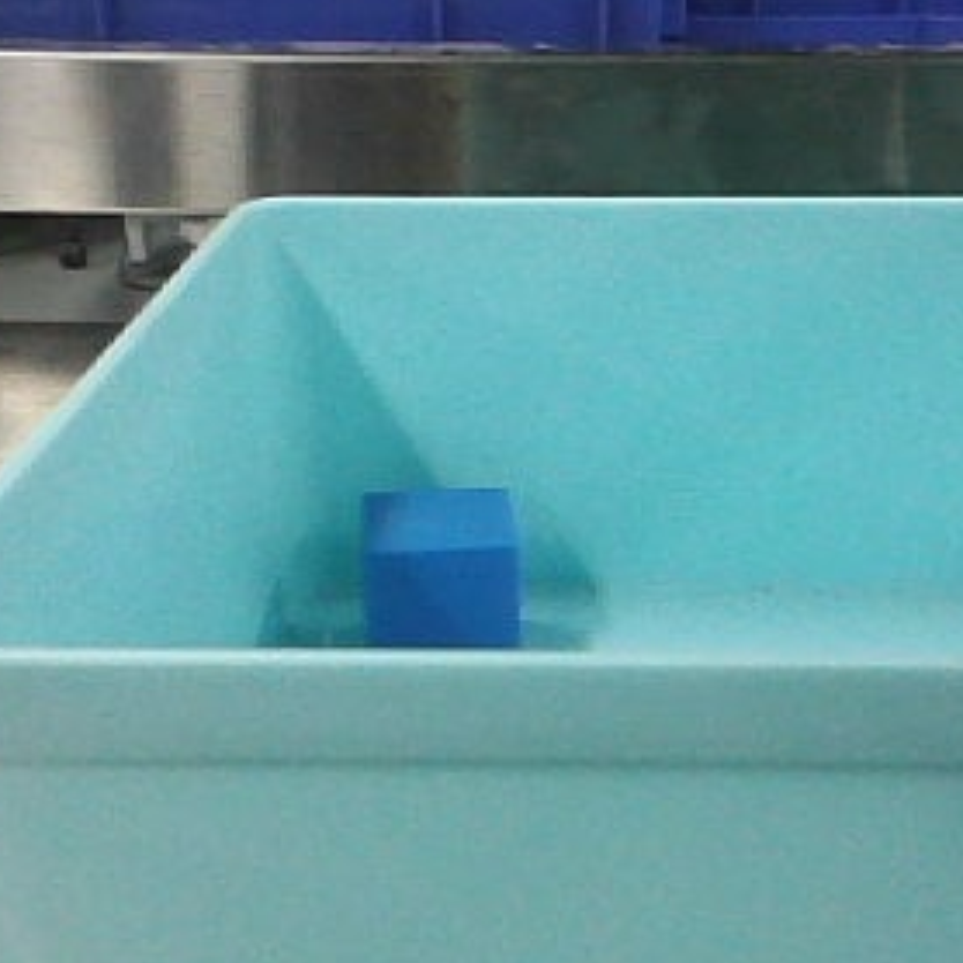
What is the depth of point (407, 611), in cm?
38.0
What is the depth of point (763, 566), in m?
0.432
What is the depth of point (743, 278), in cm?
40.8
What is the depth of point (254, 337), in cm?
41.2
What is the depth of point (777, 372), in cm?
41.4
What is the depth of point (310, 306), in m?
0.415
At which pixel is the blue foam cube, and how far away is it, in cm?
(445, 566), 37.6 cm
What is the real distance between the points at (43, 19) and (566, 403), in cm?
39.8
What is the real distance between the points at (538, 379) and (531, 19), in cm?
32.8
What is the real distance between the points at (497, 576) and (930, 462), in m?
0.116
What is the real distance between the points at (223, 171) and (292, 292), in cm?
24.2
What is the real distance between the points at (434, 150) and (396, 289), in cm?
23.5
